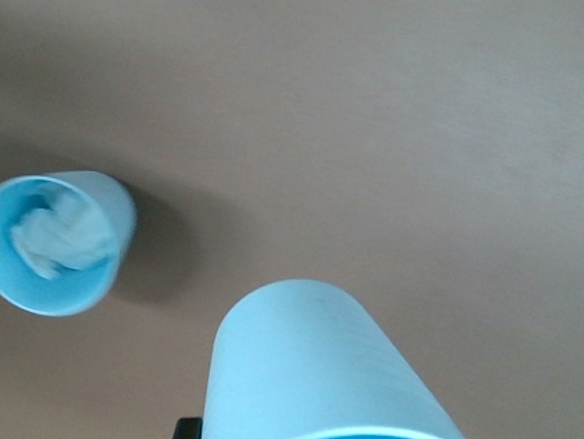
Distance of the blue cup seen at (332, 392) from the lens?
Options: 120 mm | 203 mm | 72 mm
120 mm
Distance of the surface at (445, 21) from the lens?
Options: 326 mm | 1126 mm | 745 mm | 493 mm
326 mm
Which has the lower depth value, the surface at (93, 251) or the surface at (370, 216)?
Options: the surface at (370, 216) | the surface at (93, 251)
the surface at (93, 251)
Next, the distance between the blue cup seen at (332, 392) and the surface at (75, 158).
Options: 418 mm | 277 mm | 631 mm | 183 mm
277 mm
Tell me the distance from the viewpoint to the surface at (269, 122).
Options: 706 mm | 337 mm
337 mm
